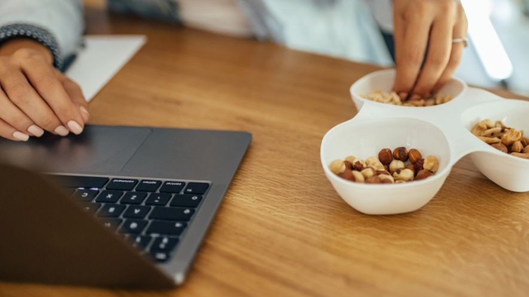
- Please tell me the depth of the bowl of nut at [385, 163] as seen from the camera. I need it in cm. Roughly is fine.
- Approx. 59 cm
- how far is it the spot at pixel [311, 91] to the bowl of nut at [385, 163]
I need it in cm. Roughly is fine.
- Approx. 20 cm
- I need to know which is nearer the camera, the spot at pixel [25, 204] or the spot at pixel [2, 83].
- The spot at pixel [25, 204]
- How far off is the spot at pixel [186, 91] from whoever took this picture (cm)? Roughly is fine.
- Approx. 77 cm
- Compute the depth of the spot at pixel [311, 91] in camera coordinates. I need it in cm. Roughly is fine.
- Approx. 76 cm
